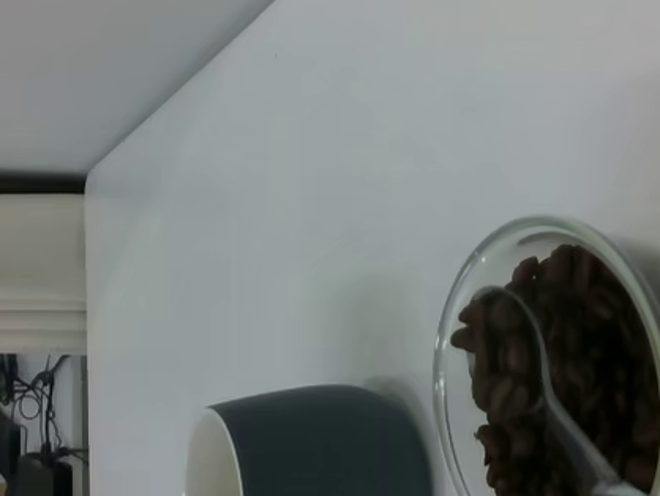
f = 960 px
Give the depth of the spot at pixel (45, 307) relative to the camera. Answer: About 99.2cm from the camera.
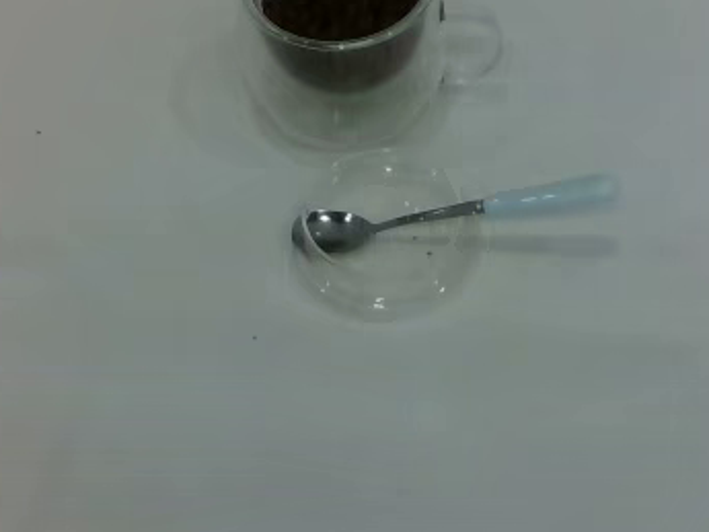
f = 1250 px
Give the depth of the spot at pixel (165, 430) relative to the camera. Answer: About 52.5cm from the camera.
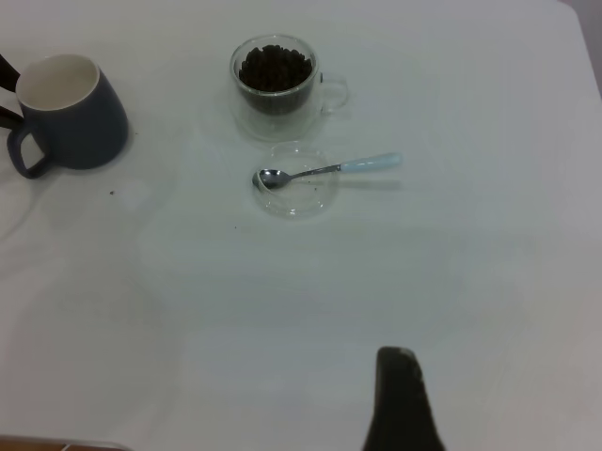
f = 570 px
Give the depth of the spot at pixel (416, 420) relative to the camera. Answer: About 9.4cm from the camera.
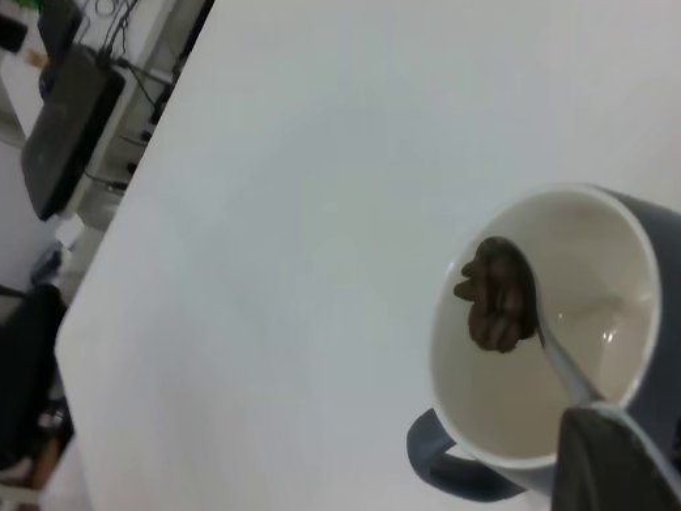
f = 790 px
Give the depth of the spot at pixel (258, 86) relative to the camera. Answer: About 62.5cm from the camera.
